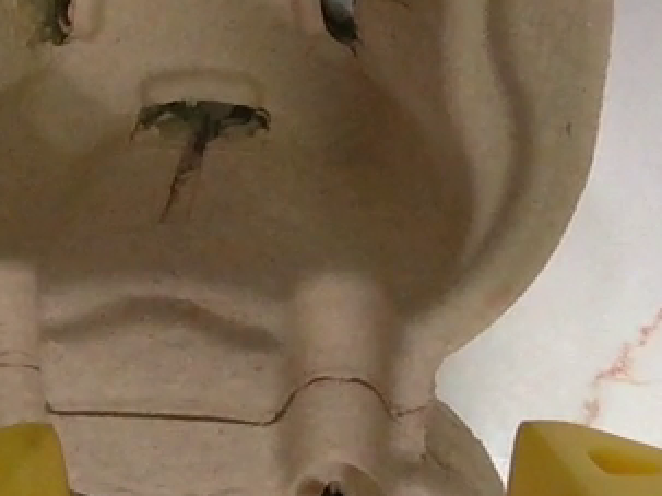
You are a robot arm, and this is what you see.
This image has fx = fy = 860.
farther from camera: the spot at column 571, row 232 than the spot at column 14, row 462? yes
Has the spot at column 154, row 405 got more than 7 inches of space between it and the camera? no
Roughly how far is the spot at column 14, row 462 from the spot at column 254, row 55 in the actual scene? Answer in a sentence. In the real scene, the spot at column 14, row 462 and the spot at column 254, row 55 are separated by 3.4 inches, point to point.
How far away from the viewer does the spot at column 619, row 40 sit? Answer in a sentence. The estimated depth of the spot at column 619, row 40 from the camera is 6.3 inches.
